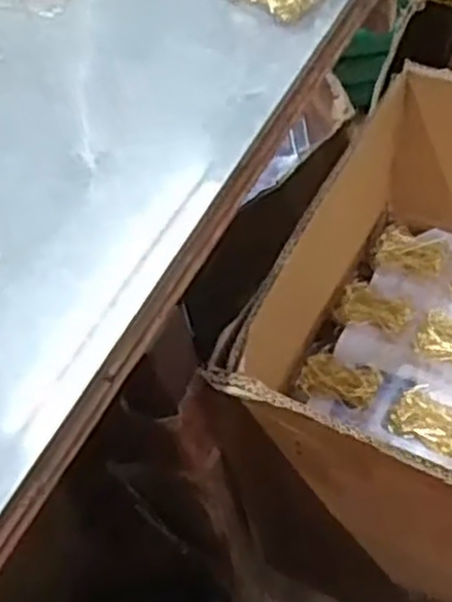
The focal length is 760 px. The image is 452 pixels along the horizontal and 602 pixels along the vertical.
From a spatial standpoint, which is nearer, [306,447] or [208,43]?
[306,447]

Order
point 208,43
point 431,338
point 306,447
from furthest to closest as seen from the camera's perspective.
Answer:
point 431,338 → point 208,43 → point 306,447

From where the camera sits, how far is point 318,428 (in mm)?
474

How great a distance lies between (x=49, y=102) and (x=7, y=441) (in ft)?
0.830

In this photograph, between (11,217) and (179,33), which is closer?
(11,217)

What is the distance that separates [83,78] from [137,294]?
0.187m

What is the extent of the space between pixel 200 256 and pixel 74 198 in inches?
3.54

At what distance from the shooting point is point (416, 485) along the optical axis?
0.456 m

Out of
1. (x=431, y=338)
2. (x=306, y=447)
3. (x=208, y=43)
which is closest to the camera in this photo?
(x=306, y=447)

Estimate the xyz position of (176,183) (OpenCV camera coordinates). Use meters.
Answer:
(-0.029, -0.070, 0.505)

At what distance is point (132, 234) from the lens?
0.484 m

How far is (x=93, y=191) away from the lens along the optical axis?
509 millimetres

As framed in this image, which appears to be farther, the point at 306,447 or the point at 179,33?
the point at 179,33

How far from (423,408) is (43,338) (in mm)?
337

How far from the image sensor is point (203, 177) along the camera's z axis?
50.6 centimetres

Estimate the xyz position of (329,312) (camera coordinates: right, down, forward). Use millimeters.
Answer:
(100, 13, 726)

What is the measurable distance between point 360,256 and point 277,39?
24.0 centimetres

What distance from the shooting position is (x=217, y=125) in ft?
1.751

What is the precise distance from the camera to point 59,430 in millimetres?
411

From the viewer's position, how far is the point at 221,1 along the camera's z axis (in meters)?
0.606

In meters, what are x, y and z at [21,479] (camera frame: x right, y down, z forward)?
(-0.106, 0.094, 0.395)

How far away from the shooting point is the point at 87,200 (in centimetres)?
50.4

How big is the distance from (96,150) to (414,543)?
0.350m
